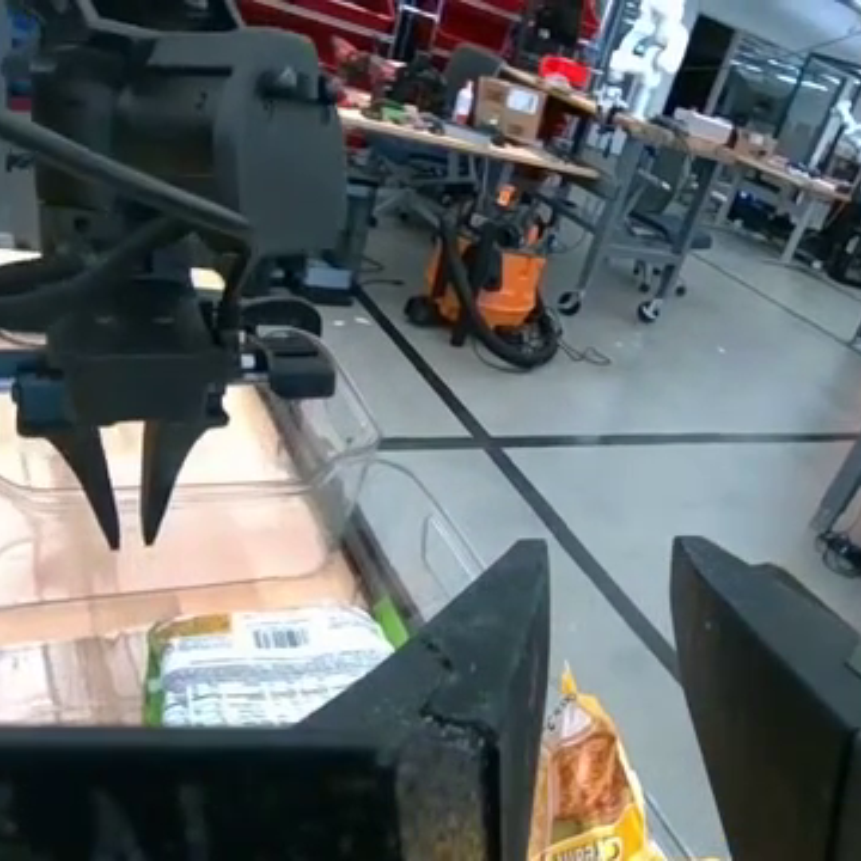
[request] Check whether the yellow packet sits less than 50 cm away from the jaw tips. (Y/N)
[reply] Y.
